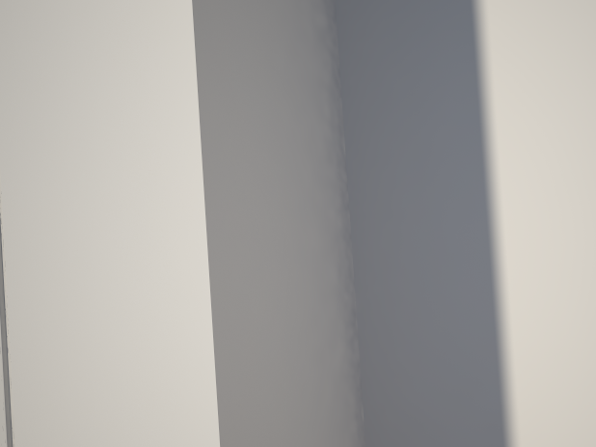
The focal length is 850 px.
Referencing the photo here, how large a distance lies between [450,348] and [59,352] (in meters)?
0.31

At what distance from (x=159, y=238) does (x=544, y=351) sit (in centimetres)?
31

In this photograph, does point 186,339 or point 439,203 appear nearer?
point 186,339

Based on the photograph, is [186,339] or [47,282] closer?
[186,339]

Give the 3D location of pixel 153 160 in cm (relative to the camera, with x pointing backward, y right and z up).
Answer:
(-63, -10, 4)

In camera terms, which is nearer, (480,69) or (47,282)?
(47,282)

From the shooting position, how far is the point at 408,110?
0.75m

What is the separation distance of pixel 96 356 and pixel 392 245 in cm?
27

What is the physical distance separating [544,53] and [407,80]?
12 cm

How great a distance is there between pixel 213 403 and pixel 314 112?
0.92ft

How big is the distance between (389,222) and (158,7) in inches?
10.3

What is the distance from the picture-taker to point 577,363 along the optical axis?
65cm

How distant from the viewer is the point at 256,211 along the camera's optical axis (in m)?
0.65

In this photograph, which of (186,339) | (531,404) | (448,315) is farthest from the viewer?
(448,315)

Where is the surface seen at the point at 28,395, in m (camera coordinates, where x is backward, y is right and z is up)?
(-0.68, -0.21, -0.13)

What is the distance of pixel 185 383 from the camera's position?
596 mm

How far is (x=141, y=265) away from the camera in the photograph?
24.6 inches

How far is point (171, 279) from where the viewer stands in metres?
0.61

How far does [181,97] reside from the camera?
2.02 ft

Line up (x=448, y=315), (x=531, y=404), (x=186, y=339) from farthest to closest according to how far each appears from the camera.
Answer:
(x=448, y=315) → (x=531, y=404) → (x=186, y=339)

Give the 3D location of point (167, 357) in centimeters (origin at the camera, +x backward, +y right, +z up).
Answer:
(-61, -9, -9)

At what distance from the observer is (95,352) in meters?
0.64

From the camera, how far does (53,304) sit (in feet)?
2.19
